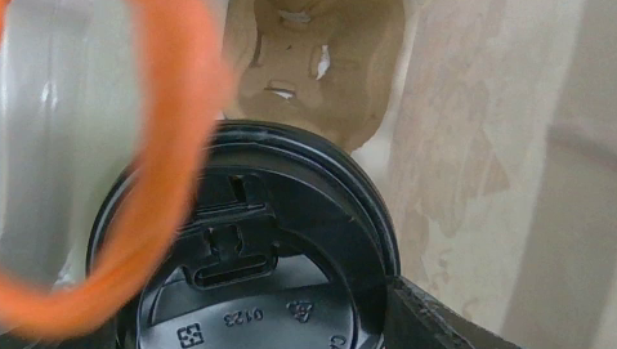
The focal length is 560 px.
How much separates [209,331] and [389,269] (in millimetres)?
50

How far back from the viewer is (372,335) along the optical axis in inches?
5.76

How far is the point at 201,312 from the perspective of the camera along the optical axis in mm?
138

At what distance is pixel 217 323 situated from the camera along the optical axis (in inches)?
5.50

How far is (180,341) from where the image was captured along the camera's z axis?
5.45 inches

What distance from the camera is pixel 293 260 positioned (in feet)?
0.458

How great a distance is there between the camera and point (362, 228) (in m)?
0.141

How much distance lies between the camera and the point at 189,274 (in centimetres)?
13.6

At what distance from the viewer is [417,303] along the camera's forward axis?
0.122 m

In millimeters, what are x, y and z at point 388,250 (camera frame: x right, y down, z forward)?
(21, 20, 149)

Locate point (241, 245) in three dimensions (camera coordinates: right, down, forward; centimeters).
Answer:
(-1.7, 1.8, 13.6)

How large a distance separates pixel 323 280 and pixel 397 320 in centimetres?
2.1

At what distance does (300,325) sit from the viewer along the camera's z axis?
143 millimetres

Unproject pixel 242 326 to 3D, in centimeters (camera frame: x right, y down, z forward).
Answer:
(-1.7, 4.0, 14.1)

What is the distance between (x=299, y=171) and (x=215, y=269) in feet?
0.105
